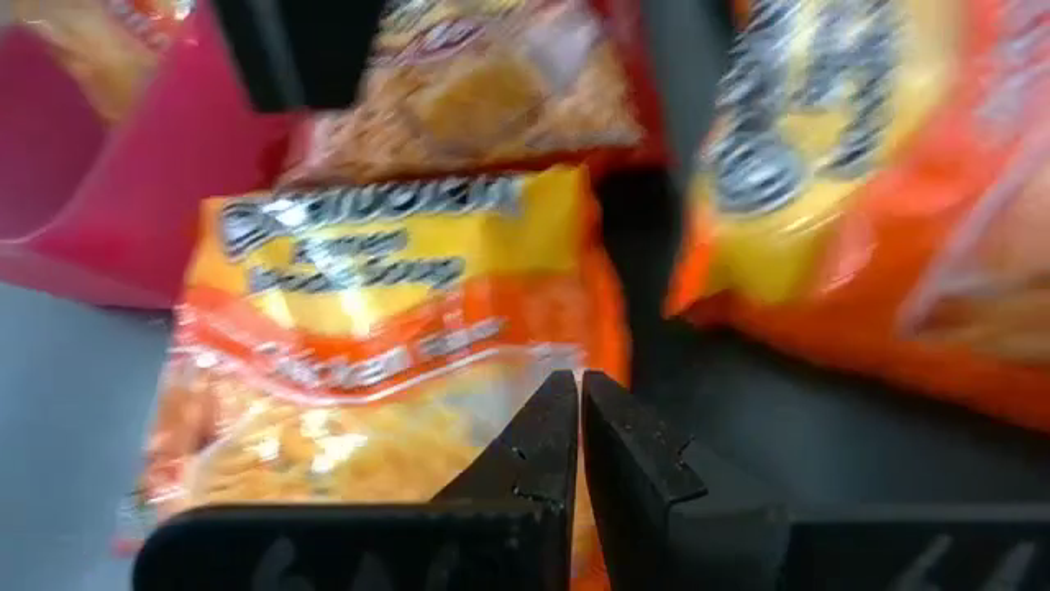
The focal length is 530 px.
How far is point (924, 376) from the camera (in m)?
0.112
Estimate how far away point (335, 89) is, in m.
0.099
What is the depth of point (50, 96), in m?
0.235
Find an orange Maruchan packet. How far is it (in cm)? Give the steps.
Position in the image: (391, 302)
Endpoints: (169, 360), (619, 323)
Size in pixels = sqrt((619 - 169)^2 + (360 - 323)^2) = 452 px
Physical size ≈ 13.3 cm
Depth = focal length * physical size / size in pixels = 530 * 13.3 / 452 = 15.6 cm
